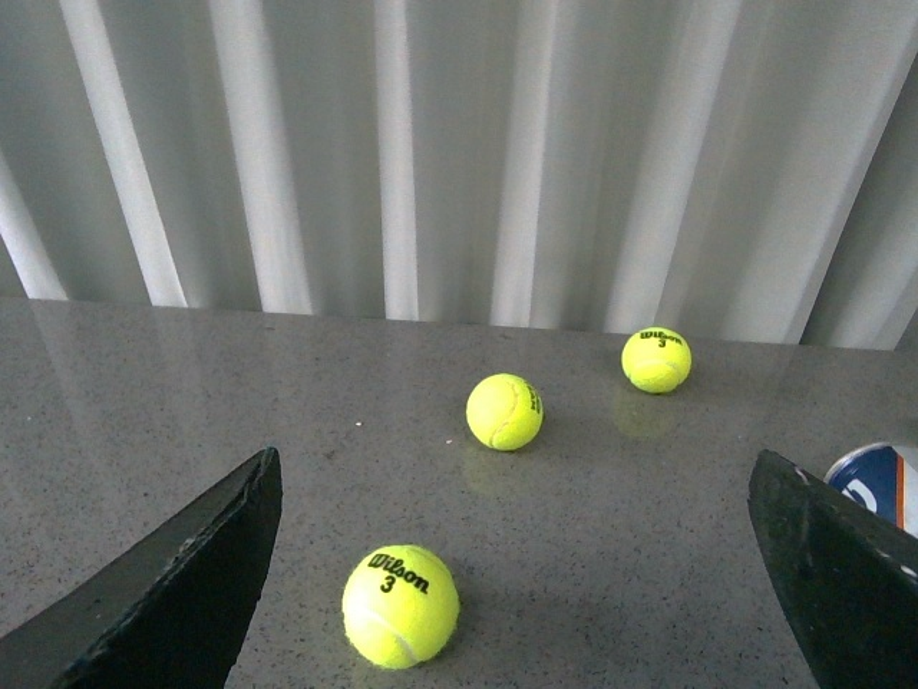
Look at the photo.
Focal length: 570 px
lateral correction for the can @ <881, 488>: Right
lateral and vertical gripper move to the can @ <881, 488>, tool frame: 24.8 centimeters right / 17.4 centimeters down
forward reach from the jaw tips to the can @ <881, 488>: 17.9 centimeters
